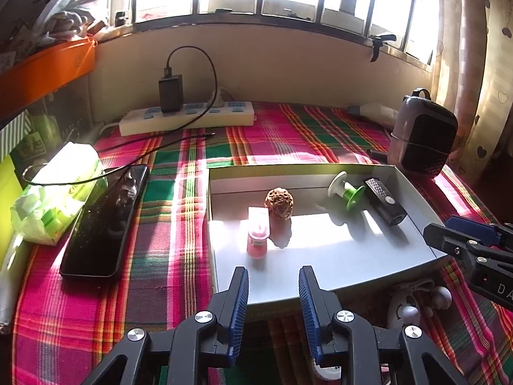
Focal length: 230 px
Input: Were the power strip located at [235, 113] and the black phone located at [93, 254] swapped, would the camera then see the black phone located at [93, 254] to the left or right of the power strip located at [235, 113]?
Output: right
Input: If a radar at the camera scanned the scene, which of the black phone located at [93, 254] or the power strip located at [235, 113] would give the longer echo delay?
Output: the power strip
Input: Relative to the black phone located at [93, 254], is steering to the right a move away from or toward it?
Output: away from
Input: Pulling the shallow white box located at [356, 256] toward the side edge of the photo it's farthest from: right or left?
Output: left
